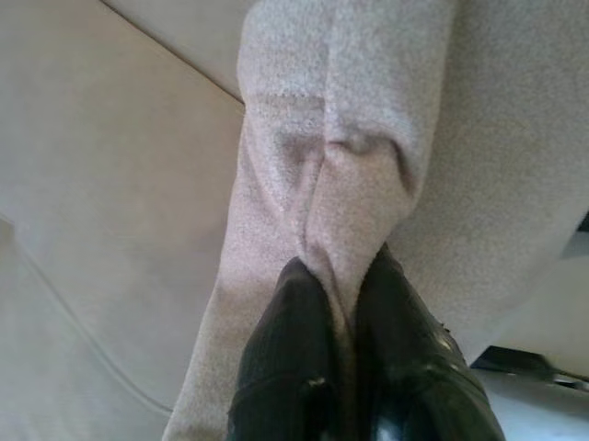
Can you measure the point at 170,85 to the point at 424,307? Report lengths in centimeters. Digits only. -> 40.9
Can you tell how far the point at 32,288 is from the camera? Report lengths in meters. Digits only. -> 0.378
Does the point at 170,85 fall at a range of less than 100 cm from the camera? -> yes
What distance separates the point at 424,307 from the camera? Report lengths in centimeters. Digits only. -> 6.4
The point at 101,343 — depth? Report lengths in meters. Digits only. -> 0.342
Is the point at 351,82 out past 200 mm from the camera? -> no
